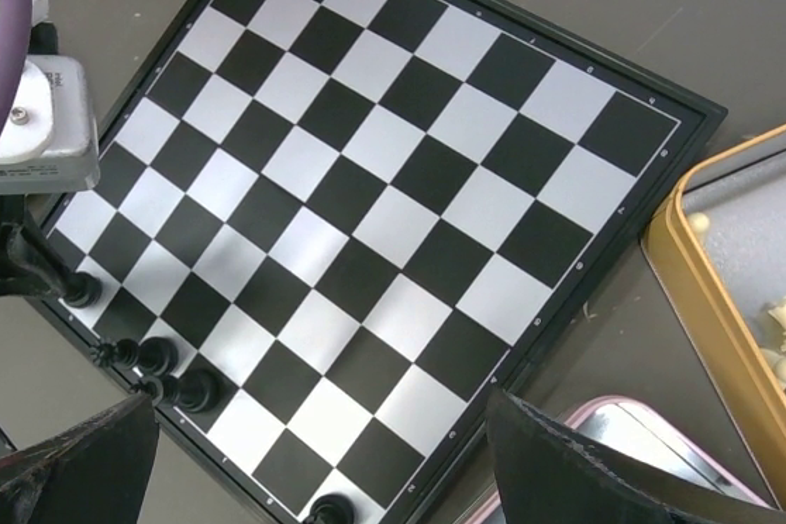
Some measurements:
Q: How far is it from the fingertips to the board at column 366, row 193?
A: Approx. 19.4 centimeters
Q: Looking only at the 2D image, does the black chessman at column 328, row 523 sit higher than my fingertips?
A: No
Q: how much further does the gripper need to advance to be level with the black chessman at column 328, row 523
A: Approx. 1.9 centimeters
